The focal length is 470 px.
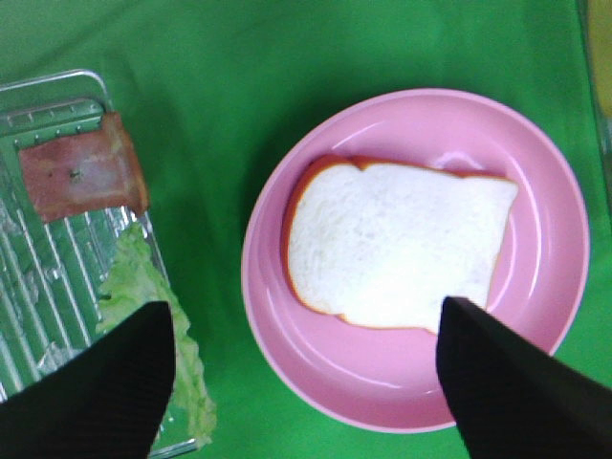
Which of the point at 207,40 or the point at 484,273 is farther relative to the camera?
the point at 484,273

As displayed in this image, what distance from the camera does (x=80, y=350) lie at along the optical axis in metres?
0.277

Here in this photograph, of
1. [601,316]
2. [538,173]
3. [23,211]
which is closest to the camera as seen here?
[23,211]

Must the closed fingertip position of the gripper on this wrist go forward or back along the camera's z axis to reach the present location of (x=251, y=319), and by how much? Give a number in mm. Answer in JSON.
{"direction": "forward", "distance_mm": 139}

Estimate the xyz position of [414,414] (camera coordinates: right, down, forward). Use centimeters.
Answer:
(6.9, 12.8, 29.5)

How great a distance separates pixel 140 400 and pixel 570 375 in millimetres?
81

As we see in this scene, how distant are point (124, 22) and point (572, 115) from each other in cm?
27.7

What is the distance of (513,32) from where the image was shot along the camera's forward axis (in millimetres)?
292

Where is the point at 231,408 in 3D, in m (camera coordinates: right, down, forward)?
(-0.046, 0.126, 0.300)

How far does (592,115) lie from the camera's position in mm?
310

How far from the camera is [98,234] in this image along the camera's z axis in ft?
0.883

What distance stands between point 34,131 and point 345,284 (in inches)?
7.45

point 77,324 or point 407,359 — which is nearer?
point 77,324

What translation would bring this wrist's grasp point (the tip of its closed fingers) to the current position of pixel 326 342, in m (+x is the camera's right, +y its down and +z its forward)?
(0.014, 0.052, 0.173)

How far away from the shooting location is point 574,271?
0.293 m

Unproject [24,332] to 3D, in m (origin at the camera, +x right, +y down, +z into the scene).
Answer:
(-0.159, 0.070, 0.270)

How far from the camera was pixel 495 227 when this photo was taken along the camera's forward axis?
281 millimetres

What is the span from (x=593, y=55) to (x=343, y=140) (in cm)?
17.2

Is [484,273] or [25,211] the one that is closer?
[25,211]

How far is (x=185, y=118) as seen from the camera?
0.876 ft

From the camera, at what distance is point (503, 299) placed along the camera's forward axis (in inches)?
12.17

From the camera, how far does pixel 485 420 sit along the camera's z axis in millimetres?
96

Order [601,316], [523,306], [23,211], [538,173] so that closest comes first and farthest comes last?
[23,211] → [538,173] → [523,306] → [601,316]

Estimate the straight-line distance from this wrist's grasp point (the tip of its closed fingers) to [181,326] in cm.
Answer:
9.8

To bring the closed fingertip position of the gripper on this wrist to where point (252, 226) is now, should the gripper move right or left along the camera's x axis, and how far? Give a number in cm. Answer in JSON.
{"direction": "left", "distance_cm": 2.7}

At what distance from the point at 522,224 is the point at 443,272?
6.5 centimetres

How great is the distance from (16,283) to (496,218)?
0.277m
